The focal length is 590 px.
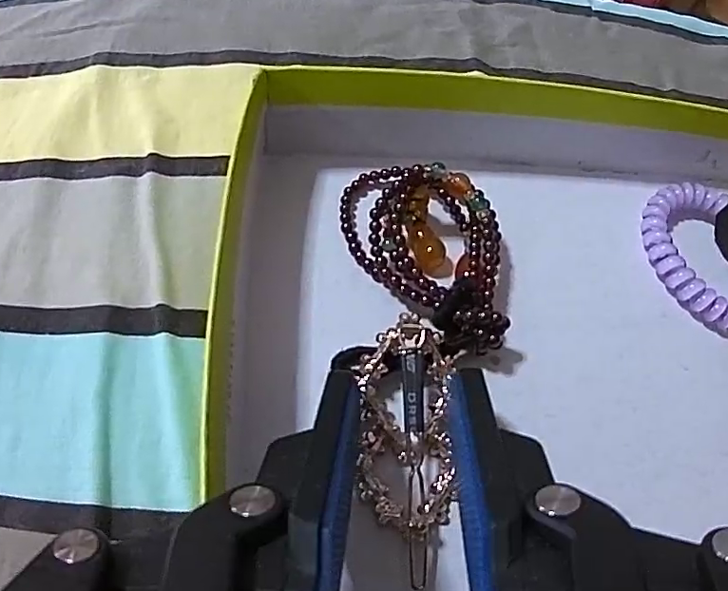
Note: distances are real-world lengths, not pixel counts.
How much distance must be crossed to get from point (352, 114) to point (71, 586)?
0.447ft

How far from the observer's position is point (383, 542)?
4.80 inches

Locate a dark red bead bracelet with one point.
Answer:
(411, 240)

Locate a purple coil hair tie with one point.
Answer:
(677, 269)

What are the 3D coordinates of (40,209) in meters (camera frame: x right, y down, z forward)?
(-0.098, -0.023, 0.155)

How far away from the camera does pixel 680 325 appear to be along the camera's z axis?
0.514ft

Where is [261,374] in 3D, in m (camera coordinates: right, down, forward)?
(-0.024, 0.019, 0.137)

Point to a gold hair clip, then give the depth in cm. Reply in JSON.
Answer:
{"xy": [406, 440], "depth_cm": 13.0}

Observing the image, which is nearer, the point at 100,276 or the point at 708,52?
the point at 100,276

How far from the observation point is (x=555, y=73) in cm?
21.0

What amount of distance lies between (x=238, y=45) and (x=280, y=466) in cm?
16.0

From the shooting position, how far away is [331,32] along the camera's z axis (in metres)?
0.205

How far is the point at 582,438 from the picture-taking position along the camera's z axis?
0.452 ft

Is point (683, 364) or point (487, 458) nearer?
point (487, 458)

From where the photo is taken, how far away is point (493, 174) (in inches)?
6.89

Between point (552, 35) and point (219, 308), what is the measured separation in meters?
0.190

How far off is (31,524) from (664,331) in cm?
17.6

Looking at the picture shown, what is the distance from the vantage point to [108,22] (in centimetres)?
19.9

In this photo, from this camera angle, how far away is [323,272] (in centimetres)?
15.3
